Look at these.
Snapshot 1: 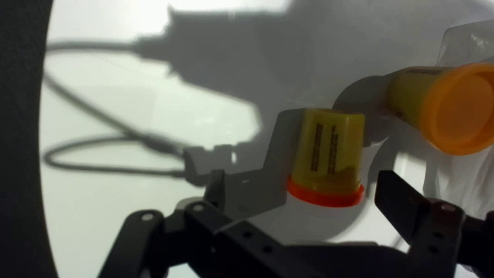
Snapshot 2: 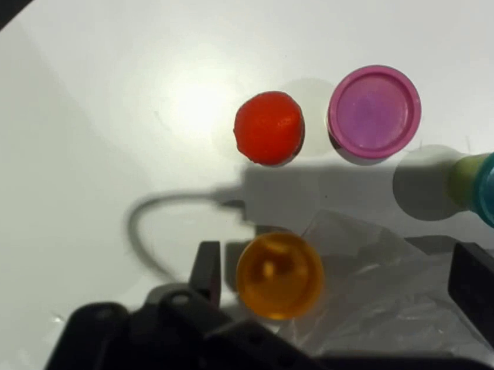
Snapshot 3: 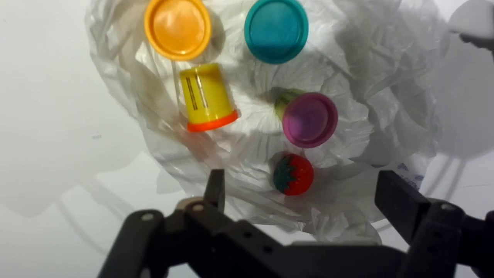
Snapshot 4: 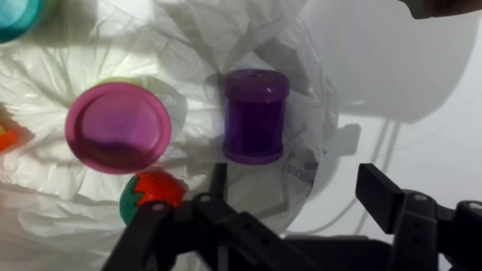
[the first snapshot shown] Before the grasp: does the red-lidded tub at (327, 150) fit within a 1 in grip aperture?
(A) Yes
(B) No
B
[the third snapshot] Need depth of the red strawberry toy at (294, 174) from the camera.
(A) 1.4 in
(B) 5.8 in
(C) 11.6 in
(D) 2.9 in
C
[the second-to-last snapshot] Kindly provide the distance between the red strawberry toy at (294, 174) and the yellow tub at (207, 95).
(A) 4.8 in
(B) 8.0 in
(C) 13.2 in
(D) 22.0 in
A
